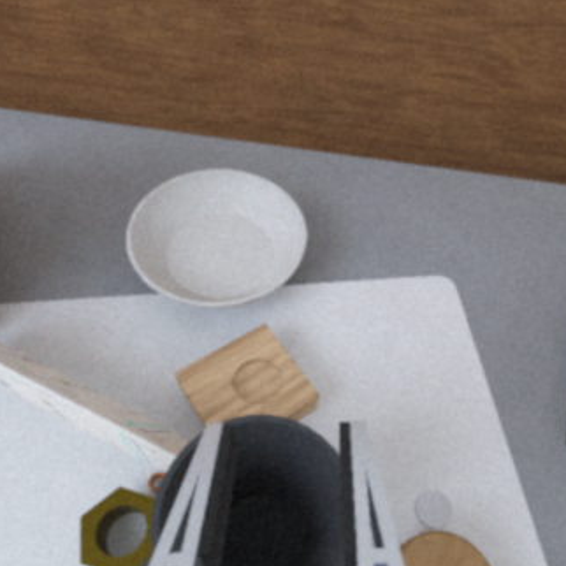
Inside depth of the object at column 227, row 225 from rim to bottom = 0.024 m
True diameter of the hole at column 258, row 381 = 0.030 m
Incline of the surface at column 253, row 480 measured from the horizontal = 82 degrees
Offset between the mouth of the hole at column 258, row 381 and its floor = 0.005 m
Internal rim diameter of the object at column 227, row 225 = 0.115 m
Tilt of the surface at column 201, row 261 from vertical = 90 degrees
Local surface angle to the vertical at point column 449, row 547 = 90 degrees
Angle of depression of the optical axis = 55 degrees
